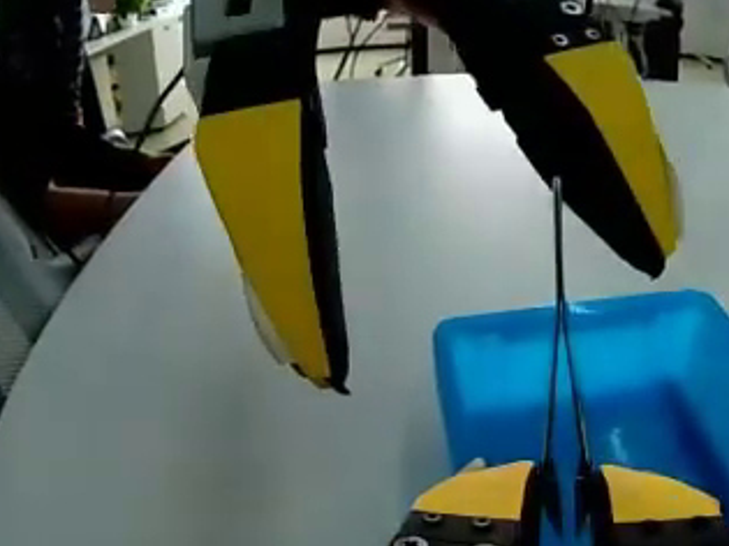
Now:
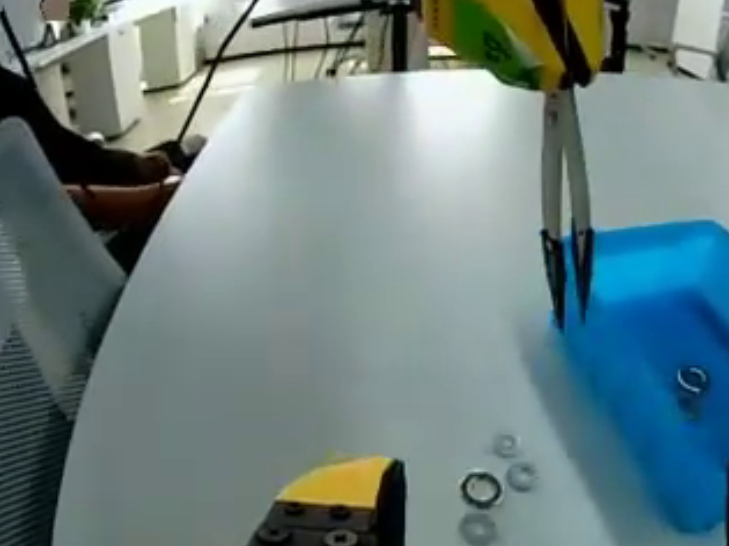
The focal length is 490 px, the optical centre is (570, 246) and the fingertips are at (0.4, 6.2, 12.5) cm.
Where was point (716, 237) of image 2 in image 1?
[707, 315]
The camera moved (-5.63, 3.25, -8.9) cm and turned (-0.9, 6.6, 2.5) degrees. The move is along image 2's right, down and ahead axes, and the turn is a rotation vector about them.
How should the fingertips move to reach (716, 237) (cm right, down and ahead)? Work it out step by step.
In image 1: (707, 315)
Lens distortion: small
Without the rotation = (707, 315) rotated by (0.9, -6.6, -2.5) degrees = (650, 301)
Disparity in x = 650 - 716 = -66 px
Pixels from centre = 650 - 570 = 80 px
Depth = (focal length · move right - pixels from centre · move ahead) / disparity = (490 · (-5.63) - 80 · (-8.9)) / (-66) = (-2758.7 - (-712)) / (-66) = -2046.7 / (-66) = 31.0 cm
Right of the camera ≈ 9.6 cm
Down from the camera ≈ -0.6 cm
From the fingertips = (right, down, depth) - fingertips = (9.6, -0.6, 31.0) - (0.4, 6.2, 12.5) = (9.2, -6.8, 18.5) cm
Is that point where the fingertips would close? no
